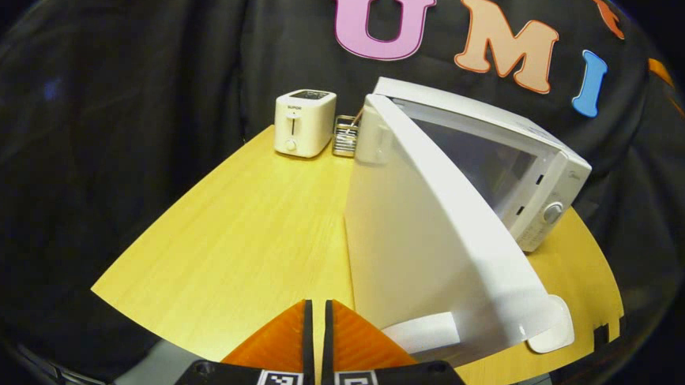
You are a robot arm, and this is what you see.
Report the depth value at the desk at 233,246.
Approximately 13.9 in.
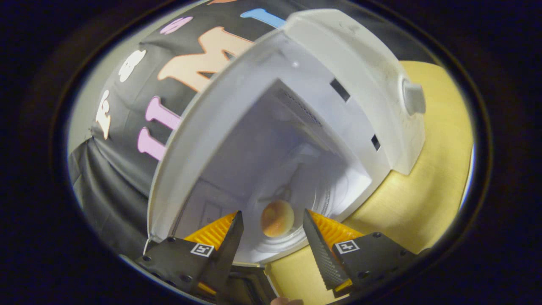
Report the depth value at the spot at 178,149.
Approximately 3.2 in.
